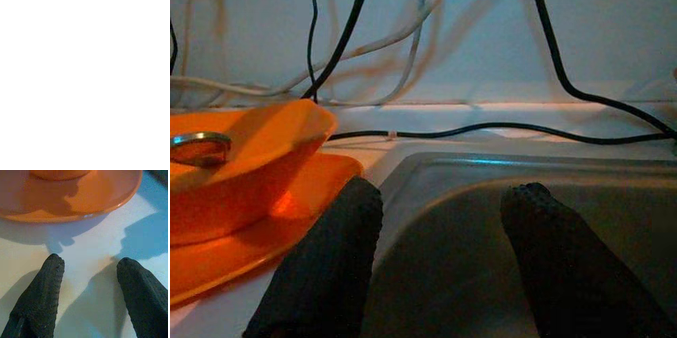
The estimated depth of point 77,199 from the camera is 0.148m.
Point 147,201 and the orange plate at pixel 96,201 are 0.063m apart.
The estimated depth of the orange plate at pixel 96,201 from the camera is 0.144m.
